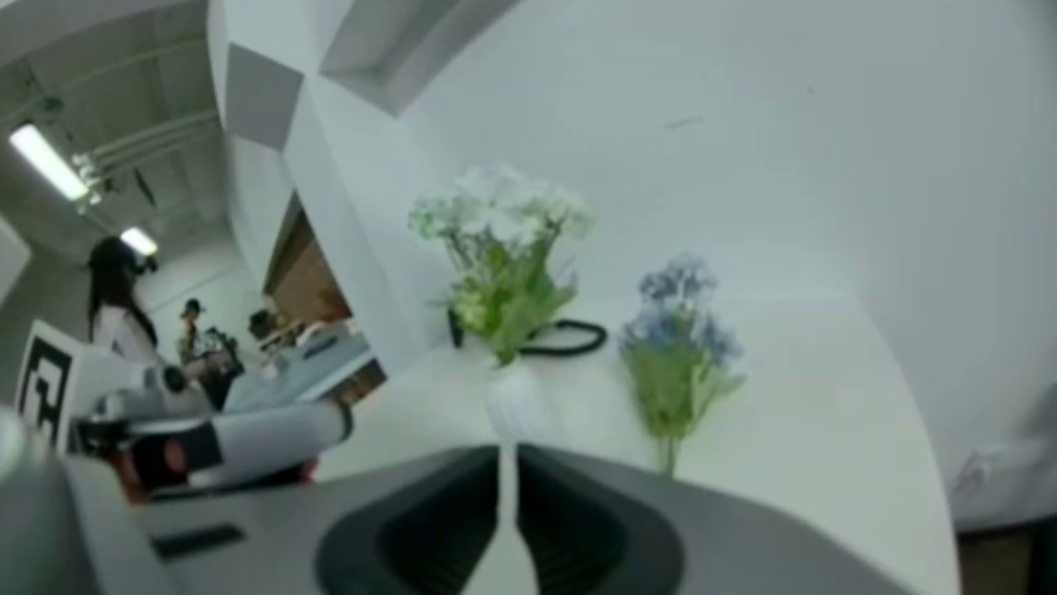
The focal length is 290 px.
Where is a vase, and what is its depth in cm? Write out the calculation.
Position in the image: (522, 414)
Edge pixels: (489, 418), (547, 396)
Apparent span = sqrt((547 - 489)**2 + (418 - 396)**2) = 62 px
Real span ~ 5.5 cm
Distance = focal length * real span / apparent span = 290 * 5.5 / 62 = 25.7 cm
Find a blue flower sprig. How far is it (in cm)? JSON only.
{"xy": [677, 352], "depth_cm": 22.9}
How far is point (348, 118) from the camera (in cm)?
57.0
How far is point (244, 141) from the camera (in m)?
1.386
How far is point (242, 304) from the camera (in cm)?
430.9
